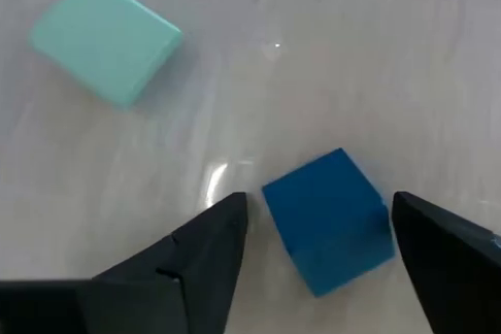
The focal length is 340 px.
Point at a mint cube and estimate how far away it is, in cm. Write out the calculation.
Position in the image: (105, 36)
Endpoints: (59, 2), (154, 73)
Apparent span = √((154 - 59)² + (73 - 2)²) = 119 px
True span ≈ 3.4 cm
Distance from the camera = focal length × true span / apparent span = 340 × 3.4 / 119 = 9.7 cm
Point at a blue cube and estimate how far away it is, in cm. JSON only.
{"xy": [329, 223], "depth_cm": 10.0}
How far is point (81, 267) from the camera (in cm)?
10.9
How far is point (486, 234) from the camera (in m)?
0.077
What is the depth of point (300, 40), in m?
0.118
